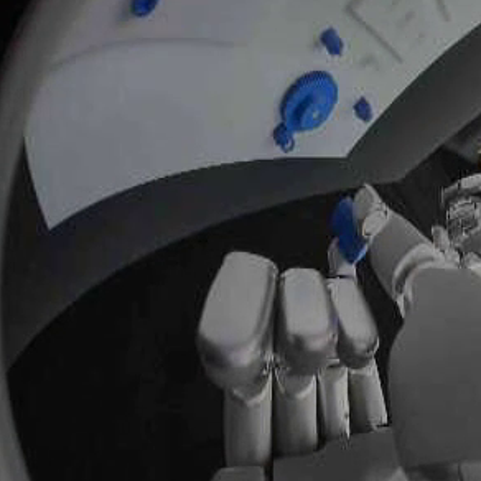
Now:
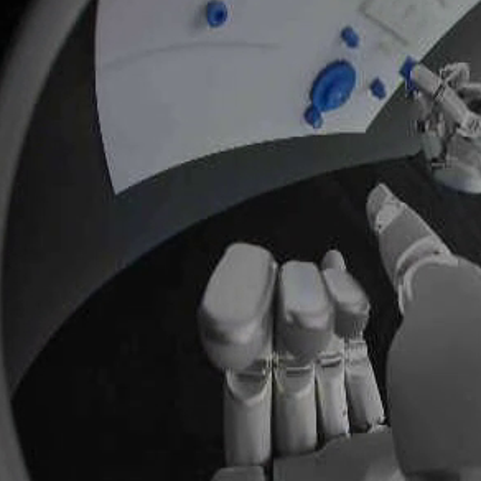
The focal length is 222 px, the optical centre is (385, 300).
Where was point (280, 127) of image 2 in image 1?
[243, 149]
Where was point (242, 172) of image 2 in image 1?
[199, 198]
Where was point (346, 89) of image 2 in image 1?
[325, 107]
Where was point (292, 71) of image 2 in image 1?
[257, 79]
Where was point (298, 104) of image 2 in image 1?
[267, 121]
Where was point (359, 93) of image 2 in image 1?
[341, 112]
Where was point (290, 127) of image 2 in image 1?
[255, 149]
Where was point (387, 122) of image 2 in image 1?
[371, 147]
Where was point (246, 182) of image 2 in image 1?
[204, 209]
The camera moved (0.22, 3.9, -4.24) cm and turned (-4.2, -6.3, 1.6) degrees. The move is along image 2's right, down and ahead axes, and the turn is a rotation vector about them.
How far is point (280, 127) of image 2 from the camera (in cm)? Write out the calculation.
Same point in image 1: (243, 149)
Lens distortion: too large to triangulate
Estimated depth ≈ 22.7 cm
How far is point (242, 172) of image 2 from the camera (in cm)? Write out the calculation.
Same point in image 1: (199, 198)
Lens distortion: too large to triangulate
Estimated depth ≈ 24.7 cm
